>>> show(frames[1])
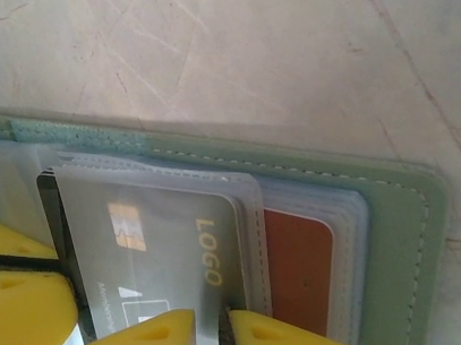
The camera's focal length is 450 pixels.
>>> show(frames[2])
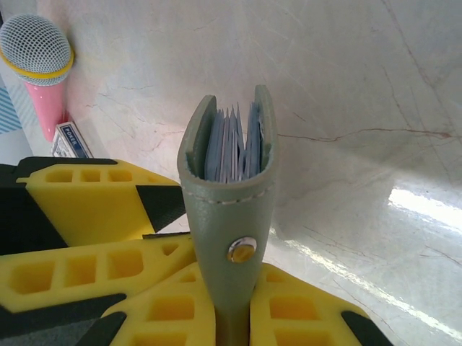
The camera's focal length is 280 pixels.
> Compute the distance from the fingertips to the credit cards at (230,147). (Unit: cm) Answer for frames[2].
4.4
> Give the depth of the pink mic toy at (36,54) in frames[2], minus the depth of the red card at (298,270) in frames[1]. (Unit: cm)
13.2
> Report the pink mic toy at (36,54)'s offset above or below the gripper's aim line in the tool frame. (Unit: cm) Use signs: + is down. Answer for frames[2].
-6.0
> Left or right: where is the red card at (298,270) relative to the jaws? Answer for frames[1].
right
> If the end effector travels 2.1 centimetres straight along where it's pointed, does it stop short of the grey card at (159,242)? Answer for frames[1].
no
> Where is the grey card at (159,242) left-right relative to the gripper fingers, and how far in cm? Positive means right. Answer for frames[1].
-1.1
